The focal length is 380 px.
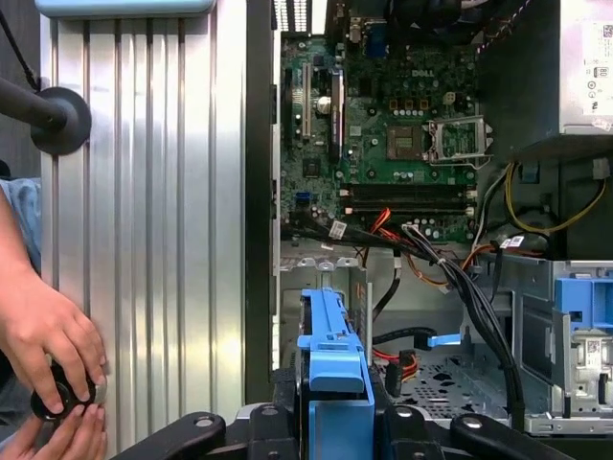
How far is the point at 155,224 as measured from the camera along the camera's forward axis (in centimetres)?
47.1

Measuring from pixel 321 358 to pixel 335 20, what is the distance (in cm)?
39.5

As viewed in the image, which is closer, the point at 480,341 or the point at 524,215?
the point at 480,341

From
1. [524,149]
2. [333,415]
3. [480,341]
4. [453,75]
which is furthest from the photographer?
[453,75]

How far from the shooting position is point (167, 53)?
47.1 centimetres

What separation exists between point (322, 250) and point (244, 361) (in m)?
0.194

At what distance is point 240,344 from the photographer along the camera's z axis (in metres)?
0.470

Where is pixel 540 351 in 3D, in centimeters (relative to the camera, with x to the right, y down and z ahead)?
(20.2, 10.1, 32.3)

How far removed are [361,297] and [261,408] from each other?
0.766ft

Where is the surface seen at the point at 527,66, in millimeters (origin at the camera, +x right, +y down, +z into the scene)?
(213, -160, 360)

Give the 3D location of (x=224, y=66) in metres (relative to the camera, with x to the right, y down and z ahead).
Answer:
(-0.100, -0.208, 0.471)

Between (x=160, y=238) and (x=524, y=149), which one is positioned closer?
(x=524, y=149)

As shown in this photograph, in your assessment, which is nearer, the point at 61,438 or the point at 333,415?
the point at 333,415

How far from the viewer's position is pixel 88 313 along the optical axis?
477mm

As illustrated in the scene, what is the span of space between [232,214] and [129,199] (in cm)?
12.9

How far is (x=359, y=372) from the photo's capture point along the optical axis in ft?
0.403

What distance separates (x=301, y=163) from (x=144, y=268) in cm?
23.4

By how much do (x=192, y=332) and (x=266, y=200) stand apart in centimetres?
25.5

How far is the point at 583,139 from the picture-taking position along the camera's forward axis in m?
0.332

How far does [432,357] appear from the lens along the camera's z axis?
0.467m

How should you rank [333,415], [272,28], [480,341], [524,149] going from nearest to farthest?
[333,415] < [272,28] < [524,149] < [480,341]

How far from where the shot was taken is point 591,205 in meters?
0.396

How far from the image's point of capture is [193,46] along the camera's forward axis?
47.0 centimetres
